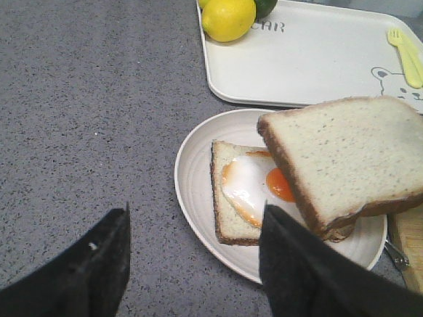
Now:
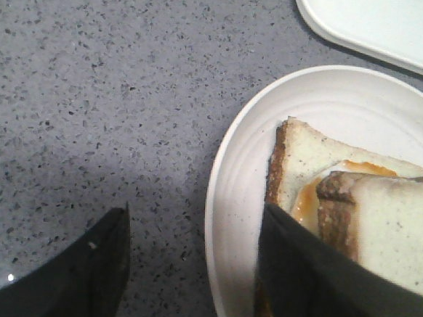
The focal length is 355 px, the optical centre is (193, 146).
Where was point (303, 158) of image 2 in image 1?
[225, 157]
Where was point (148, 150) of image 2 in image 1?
[144, 174]
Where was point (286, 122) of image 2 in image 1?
[212, 143]
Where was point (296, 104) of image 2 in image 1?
[217, 135]
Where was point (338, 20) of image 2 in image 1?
[236, 92]
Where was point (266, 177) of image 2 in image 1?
[210, 172]
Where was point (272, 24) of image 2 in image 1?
[198, 102]
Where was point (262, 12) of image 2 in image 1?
[191, 98]
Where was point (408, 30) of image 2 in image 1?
[281, 87]
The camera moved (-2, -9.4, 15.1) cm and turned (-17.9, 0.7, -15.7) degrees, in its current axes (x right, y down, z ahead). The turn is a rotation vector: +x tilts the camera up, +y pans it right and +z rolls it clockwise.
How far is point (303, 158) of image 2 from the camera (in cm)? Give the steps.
Same point in image 1: (225, 157)
Lens distortion: small
Corrected for the turn = (225, 157) rotated by (17.9, -0.7, 15.7) degrees = (233, 53)
Shift in y = 53 − 158 = -105 px
Pixels from centre = 53 − 146 = -93 px
Depth = (focal length × move down − pixels from centre × move ahead) / shift = (355 × (-9.4) − (-93) × 15.1) / (-105) = (-3337 − (-1404.3)) / (-105) = -1932.7 / (-105) = 18.4 cm
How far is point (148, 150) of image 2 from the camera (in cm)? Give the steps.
Same point in image 1: (144, 174)
Lens distortion: small
Corrected for the turn = (144, 174) rotated by (17.9, -0.7, 15.7) degrees = (148, 47)
Shift in y = 47 − 150 = -103 px
Pixels from centre = 47 − 146 = -99 px
Depth = (focal length × move down − pixels from centre × move ahead) / shift = (355 × (-9.4) − (-99) × 15.1) / (-103) = (-3337 − (-1494.9)) / (-103) = -1842.1 / (-103) = 17.9 cm
